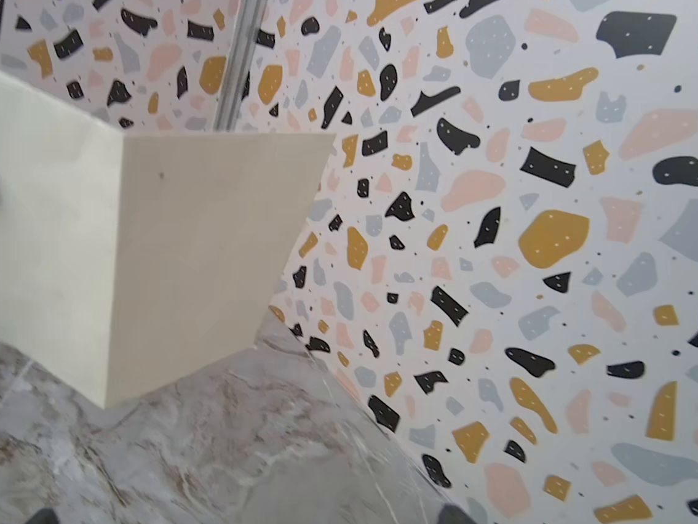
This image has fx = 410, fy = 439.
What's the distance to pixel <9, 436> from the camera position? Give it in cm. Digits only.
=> 35.4
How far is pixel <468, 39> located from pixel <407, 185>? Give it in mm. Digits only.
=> 172
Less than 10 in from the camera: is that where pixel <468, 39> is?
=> No
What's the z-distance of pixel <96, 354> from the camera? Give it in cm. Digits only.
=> 15.2
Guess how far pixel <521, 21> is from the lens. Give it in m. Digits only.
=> 0.533
